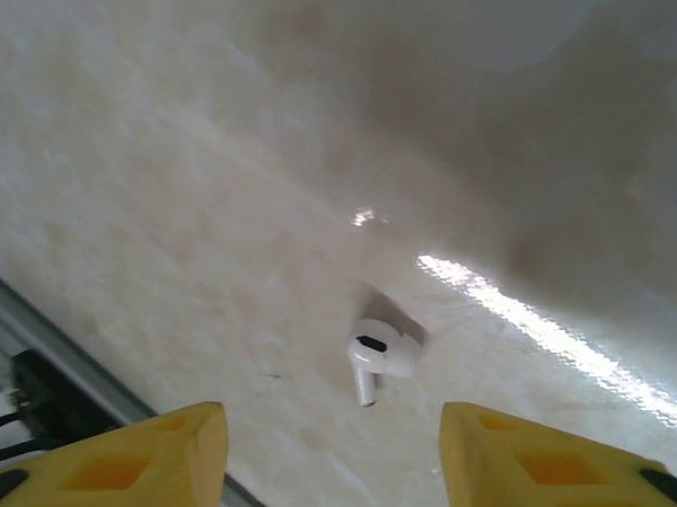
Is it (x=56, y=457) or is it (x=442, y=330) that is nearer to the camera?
(x=56, y=457)

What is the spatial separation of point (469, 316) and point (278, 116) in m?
0.079

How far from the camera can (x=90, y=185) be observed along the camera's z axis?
0.183 meters

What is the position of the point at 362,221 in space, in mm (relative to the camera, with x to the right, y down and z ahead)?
(7, -9, 129)

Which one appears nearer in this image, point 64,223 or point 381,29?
point 381,29

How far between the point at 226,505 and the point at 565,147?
0.227 m

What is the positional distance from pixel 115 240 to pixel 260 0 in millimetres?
119

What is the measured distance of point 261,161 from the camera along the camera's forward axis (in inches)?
5.45

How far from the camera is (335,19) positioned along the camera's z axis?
11.2cm

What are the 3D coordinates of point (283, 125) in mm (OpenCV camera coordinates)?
(-16, -38, 130)

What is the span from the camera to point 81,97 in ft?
0.546

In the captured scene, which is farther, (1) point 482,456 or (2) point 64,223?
(2) point 64,223

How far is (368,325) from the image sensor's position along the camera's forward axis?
5.29 inches

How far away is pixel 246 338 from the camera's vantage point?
6.74 inches

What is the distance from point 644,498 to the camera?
0.188 ft

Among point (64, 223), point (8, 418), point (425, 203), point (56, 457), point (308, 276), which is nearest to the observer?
point (56, 457)

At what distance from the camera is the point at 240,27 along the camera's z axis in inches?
4.93

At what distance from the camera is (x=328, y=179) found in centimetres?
13.0

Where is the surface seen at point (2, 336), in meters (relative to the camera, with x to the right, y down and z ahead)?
(-0.216, 0.053, 0.279)

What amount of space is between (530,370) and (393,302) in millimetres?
42

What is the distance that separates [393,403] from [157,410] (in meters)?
0.136

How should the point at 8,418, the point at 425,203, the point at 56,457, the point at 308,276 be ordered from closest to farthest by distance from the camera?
the point at 56,457 < the point at 425,203 < the point at 308,276 < the point at 8,418

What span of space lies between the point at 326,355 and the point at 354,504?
2.74 inches
